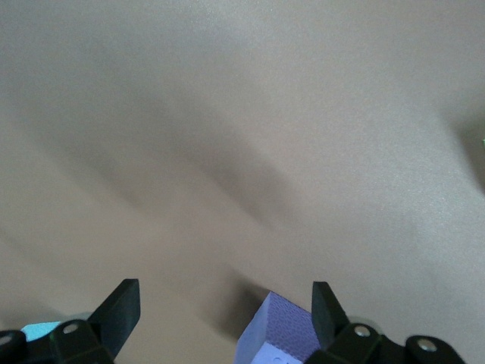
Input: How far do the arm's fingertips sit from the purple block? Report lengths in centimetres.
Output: About 7.0 centimetres
